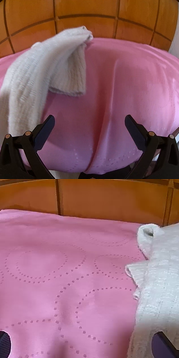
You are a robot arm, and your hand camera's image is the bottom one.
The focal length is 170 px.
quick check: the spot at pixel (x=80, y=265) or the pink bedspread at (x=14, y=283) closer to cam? pink bedspread at (x=14, y=283)
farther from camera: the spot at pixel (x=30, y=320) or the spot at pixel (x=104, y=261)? spot at pixel (x=104, y=261)
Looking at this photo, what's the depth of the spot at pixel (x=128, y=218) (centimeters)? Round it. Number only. 55
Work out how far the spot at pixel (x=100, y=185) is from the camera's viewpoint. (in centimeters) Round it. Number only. 52
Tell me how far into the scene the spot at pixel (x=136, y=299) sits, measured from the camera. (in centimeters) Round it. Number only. 23
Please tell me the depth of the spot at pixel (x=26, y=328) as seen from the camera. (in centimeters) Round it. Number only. 19
